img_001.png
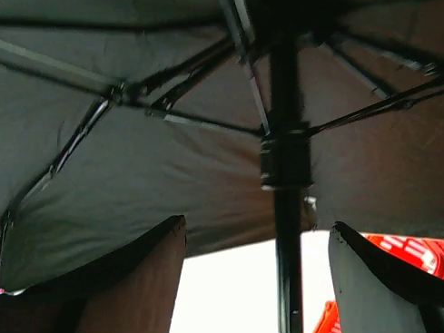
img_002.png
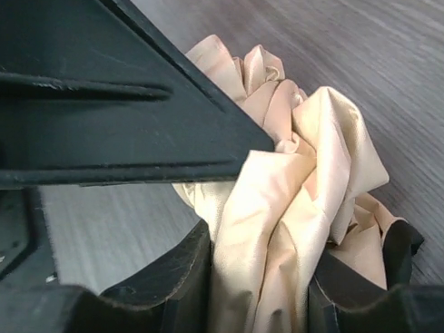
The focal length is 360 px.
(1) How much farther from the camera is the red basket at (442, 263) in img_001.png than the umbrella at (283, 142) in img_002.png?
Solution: 34.5 centimetres
